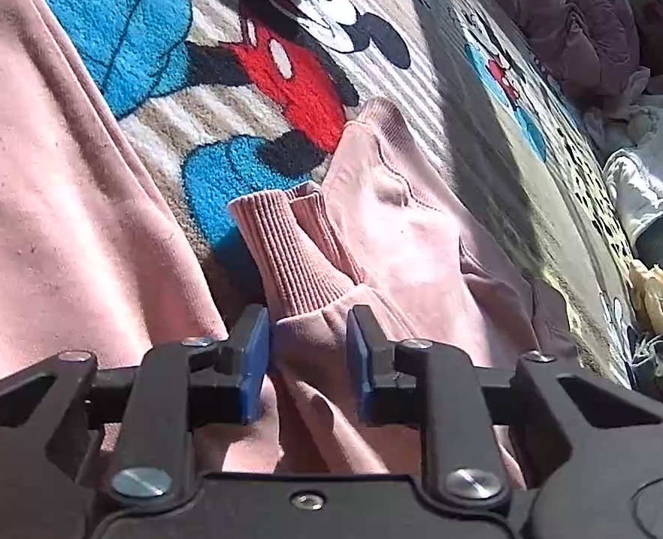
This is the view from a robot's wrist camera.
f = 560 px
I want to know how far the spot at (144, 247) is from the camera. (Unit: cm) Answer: 15.5cm.
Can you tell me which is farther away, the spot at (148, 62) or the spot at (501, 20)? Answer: The spot at (501, 20).
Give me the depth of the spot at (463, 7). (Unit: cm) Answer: 80.0cm.
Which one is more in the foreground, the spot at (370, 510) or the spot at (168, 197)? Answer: The spot at (370, 510).
